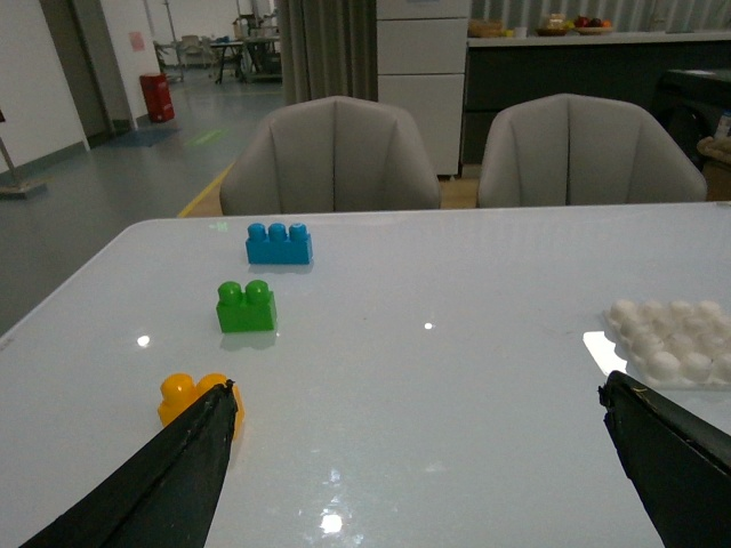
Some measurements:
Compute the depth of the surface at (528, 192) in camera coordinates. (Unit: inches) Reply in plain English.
From the viewpoint of this photo, the surface at (528, 192) is 40.1 inches away.
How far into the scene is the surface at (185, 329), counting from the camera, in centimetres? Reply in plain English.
The distance from the camera to the surface at (185, 329) is 56.3 centimetres.
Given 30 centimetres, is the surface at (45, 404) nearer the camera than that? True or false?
False
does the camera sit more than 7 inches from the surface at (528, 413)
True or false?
True
